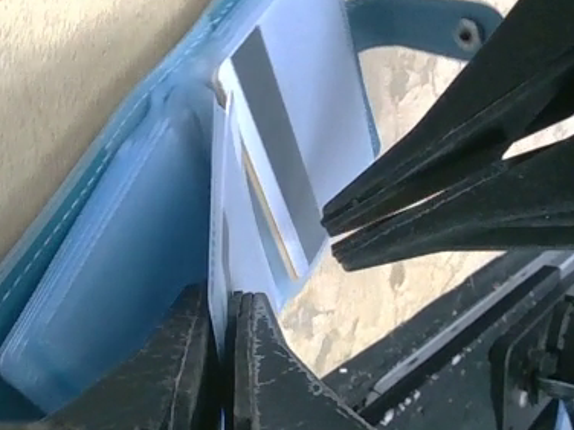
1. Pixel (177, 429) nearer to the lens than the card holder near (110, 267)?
Yes
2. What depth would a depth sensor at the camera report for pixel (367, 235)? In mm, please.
About 172 mm
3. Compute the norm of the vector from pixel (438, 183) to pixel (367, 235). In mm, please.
About 24 mm
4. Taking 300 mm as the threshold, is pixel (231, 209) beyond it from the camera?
No
